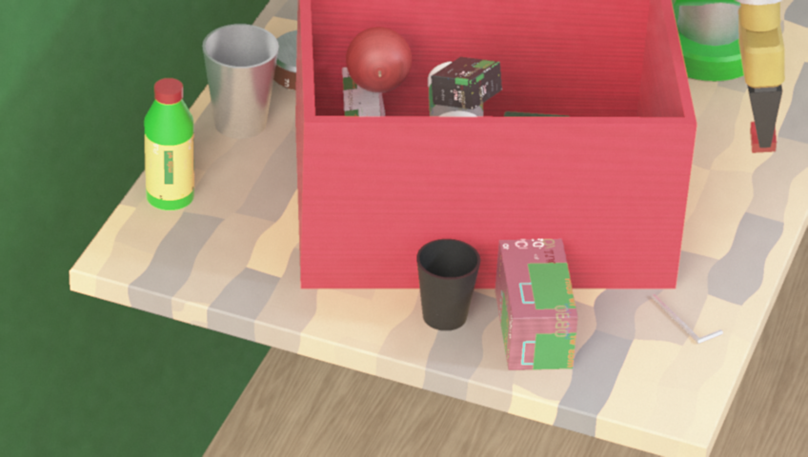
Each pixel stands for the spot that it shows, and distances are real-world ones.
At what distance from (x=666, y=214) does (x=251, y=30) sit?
21.32 inches

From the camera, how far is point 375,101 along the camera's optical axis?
3.128m

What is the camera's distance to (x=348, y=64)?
3.113 metres

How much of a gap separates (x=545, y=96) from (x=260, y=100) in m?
0.324

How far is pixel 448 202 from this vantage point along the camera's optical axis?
297.7 cm

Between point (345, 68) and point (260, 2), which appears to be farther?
point (260, 2)

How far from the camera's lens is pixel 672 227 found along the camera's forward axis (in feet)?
9.882

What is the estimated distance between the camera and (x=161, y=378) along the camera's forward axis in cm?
380.7

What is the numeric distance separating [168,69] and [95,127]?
0.691ft

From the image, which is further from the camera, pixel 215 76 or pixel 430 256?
pixel 215 76

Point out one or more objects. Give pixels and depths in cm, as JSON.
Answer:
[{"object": "bottle", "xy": [169, 149], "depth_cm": 308.2}, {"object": "hex key", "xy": [684, 325], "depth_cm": 301.3}]

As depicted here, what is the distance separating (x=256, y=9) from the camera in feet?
12.449

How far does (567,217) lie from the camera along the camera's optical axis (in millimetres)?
2997

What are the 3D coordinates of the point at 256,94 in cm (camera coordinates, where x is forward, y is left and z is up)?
(319.9, 16.4, 14.9)

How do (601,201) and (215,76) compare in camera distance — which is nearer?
(601,201)

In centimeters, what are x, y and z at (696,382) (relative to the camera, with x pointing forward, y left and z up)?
(295.1, -30.1, -15.8)

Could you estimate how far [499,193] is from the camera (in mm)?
2973

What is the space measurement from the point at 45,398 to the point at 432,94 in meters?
0.659
